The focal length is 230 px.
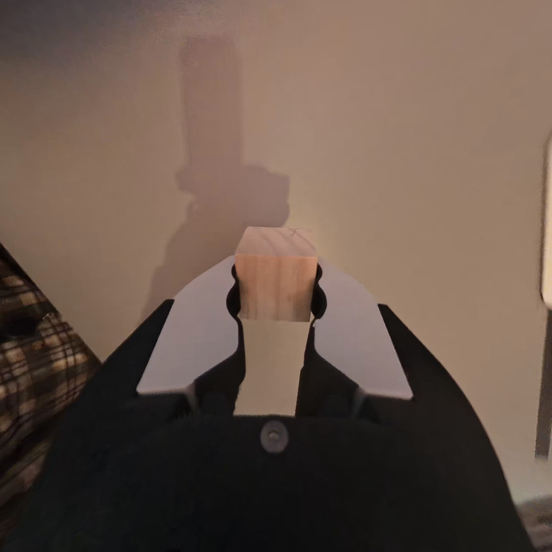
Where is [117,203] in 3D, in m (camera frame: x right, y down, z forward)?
(-0.161, -0.073, 0.236)

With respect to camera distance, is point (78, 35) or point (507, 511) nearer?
point (507, 511)

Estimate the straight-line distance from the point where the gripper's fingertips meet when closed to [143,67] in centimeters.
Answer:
20.9

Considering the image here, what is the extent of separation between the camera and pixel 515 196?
9.80 inches

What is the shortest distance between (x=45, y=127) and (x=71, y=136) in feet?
0.07

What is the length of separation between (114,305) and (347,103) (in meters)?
0.33

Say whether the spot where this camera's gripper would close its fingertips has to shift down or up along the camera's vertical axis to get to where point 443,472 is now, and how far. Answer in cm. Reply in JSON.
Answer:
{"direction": "down", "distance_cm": 4.7}

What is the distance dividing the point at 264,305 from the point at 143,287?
8.48 inches

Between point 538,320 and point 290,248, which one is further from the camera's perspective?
point 538,320

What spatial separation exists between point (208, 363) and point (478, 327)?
383mm

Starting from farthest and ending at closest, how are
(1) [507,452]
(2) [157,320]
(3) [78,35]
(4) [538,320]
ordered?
1. (1) [507,452]
2. (4) [538,320]
3. (3) [78,35]
4. (2) [157,320]

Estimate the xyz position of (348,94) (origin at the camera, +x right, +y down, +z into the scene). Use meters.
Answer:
(0.065, -0.164, 0.209)

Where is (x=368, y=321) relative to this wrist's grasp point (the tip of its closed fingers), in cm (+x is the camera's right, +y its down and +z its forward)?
(3.3, 2.6, -6.0)

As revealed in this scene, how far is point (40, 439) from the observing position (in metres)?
0.33

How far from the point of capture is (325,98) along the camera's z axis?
0.21 meters

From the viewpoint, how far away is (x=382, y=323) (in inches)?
3.29

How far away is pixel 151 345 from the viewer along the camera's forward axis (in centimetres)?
7.3

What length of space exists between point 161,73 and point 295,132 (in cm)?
12.4

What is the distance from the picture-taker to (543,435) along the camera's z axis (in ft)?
1.32

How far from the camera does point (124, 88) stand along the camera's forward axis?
0.20m

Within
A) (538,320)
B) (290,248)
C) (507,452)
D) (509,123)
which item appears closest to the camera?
(290,248)

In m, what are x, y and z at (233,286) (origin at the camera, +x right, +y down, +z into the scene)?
(-0.018, 0.004, 0.101)

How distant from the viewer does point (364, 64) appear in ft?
0.66

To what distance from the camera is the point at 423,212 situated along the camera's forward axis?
0.25m

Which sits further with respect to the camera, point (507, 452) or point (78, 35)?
point (507, 452)

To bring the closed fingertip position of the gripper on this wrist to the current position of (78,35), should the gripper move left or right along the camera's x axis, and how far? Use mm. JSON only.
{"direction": "left", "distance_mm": 160}

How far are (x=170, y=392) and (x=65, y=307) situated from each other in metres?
0.31
